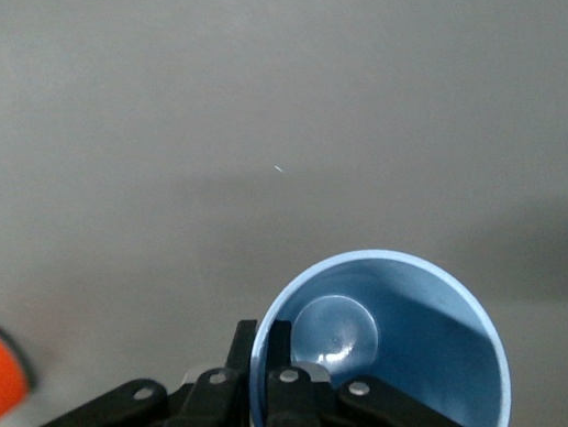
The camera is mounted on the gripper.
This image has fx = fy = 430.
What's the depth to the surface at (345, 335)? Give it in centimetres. 22.9cm.
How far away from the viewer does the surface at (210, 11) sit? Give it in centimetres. 39.4cm.
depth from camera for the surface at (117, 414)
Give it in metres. 0.105m.
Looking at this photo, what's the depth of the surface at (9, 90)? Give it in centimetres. 55.3cm.
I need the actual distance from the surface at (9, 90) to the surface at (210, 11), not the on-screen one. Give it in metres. 0.330m.
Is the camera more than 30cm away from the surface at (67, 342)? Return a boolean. True
